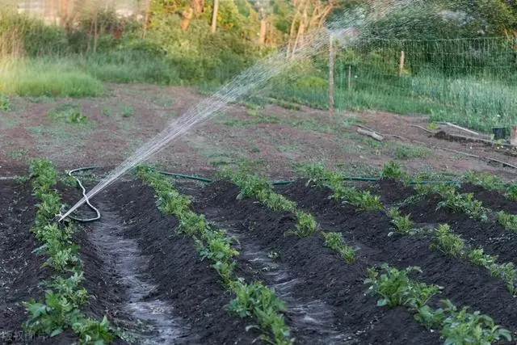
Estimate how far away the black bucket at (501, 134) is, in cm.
1496.1
